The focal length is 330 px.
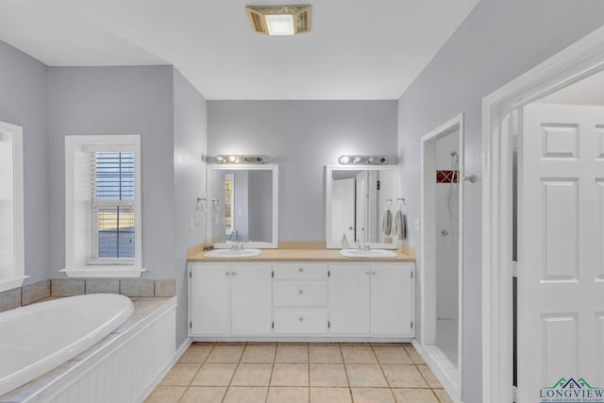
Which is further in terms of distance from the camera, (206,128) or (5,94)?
(206,128)

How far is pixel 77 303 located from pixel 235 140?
2.18 meters

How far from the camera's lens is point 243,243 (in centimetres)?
379

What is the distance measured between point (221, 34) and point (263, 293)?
2.26 metres

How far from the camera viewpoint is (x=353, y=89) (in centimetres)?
338

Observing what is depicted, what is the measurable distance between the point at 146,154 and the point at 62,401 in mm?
1863

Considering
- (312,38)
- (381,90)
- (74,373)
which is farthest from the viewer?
(381,90)

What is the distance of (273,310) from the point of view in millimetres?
3217

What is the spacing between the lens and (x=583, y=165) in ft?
5.57

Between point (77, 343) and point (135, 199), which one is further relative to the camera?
point (135, 199)

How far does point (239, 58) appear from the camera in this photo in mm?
2697

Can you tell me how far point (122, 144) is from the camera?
287 centimetres

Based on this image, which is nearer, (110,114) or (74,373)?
(74,373)

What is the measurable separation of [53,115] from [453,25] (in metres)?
3.23

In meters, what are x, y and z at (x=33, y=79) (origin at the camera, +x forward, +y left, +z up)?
(2.68, 2.19, 0.99)

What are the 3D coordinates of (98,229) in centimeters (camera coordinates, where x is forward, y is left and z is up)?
(298, 185, -26)

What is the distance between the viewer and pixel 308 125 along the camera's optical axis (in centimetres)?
378

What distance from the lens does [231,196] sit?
3.86 m

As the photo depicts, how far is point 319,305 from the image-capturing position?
10.6 feet

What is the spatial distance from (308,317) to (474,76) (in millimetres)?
2464

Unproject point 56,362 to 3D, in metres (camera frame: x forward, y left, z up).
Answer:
(1.62, 1.21, -0.79)

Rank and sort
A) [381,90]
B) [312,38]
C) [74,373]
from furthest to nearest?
[381,90], [312,38], [74,373]

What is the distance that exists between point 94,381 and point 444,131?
280 centimetres
